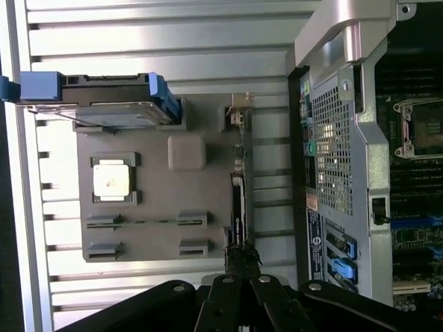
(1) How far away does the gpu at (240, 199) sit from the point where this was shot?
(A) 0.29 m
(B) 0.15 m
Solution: (A)
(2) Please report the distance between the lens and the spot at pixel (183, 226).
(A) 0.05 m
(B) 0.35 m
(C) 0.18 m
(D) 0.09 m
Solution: (B)
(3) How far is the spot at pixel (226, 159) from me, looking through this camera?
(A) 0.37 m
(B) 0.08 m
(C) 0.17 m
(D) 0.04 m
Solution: (A)
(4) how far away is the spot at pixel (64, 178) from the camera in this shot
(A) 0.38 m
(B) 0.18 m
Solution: (A)
